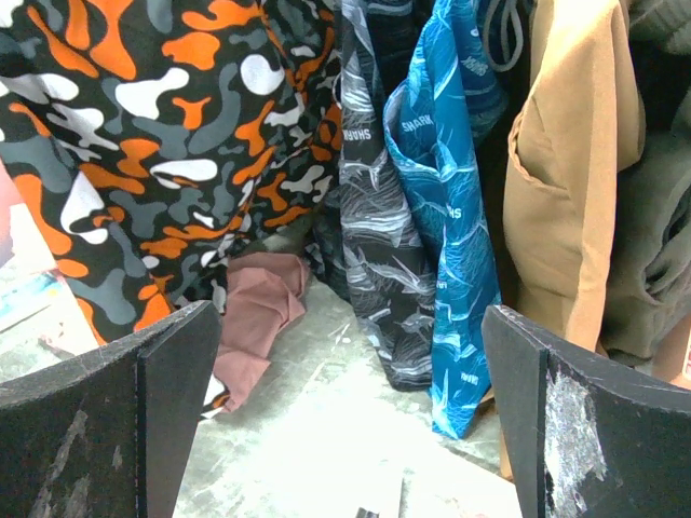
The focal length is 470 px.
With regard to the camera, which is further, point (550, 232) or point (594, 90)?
point (550, 232)

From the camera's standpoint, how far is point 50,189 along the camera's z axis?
0.325 meters

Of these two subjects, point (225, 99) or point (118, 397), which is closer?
point (118, 397)

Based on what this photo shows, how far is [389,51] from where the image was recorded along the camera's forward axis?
1.094 feet

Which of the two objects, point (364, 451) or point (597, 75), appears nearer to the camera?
point (597, 75)

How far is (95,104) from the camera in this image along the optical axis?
334 millimetres

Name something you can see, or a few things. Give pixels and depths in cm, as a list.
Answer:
- shorts (151, 131): 36.1 cm

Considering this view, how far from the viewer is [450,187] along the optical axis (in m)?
0.327

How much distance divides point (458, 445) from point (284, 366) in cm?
21.3

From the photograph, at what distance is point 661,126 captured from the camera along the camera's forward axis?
318 mm

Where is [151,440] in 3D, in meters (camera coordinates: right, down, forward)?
(-0.043, 0.040, 0.106)

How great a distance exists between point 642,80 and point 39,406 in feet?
1.203

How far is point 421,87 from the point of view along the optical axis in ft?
0.977

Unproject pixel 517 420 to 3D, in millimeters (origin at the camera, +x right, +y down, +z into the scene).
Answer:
(42, 40, 113)

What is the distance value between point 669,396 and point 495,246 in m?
0.388

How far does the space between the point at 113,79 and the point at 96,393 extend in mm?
306

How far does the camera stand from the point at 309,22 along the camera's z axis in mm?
410

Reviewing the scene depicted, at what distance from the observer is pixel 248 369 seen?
0.535 m
